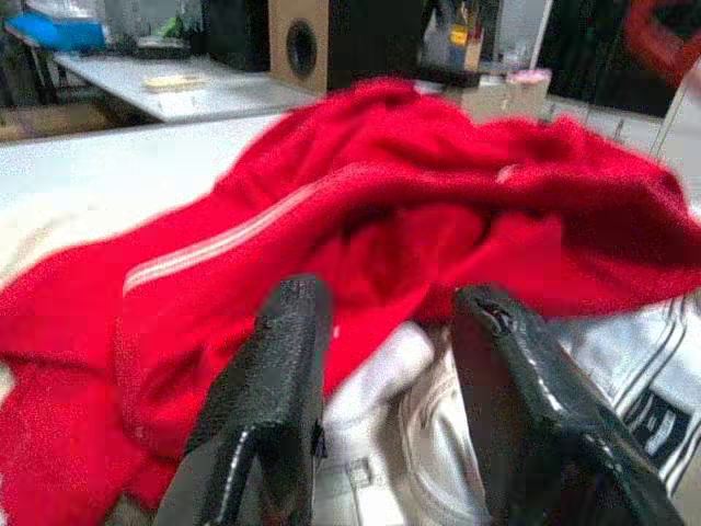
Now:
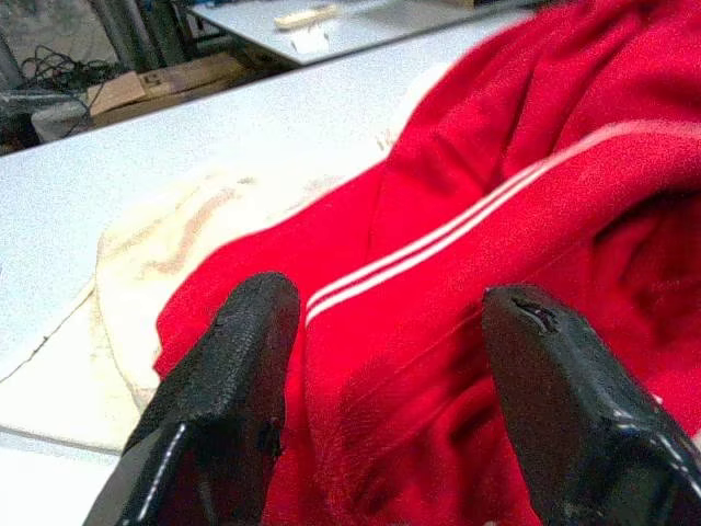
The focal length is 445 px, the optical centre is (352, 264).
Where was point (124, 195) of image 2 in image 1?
out of view
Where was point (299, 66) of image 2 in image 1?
[162, 123]
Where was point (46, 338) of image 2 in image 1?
out of view
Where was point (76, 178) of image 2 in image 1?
out of view
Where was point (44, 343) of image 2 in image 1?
out of view
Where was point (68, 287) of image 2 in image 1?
out of view
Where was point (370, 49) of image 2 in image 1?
[233, 117]
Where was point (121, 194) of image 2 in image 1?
out of view
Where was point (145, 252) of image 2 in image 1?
out of view
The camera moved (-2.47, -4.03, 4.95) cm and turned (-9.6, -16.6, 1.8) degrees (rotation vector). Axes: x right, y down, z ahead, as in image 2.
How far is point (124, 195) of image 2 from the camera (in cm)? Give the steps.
Match in image 1: out of view, so can't triangulate
Estimated depth ≈ 42.2 cm
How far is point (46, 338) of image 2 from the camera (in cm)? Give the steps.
Match in image 1: out of view, so can't triangulate
Estimated depth ≈ 29.1 cm
